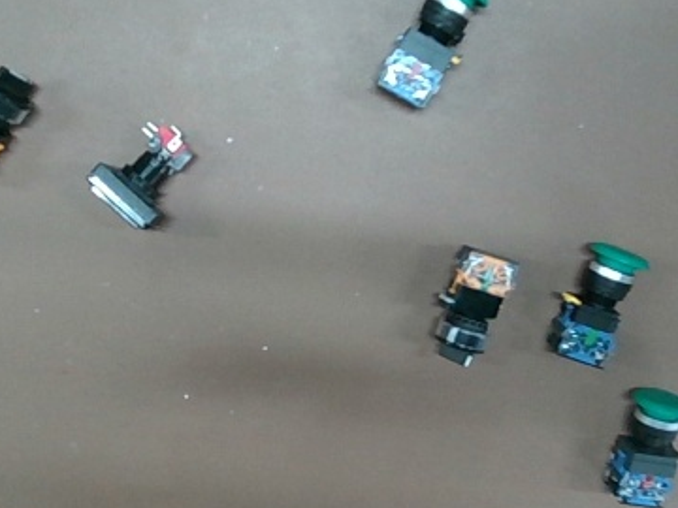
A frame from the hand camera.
(1) Find the depth of the surface at [573, 390].
Solution: Looks like 0.519 m.
(2) Determine whether the surface at [215, 439] is located at a distance greater than 0.7 m from the camera. Yes or no?
Solution: no
(3) So how far away from us is the green push buttons at [590, 303] in this picture?
Solution: Its depth is about 0.491 m.
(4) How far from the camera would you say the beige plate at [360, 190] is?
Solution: I'd need a view that shows the beige plate, and this one doesn't.
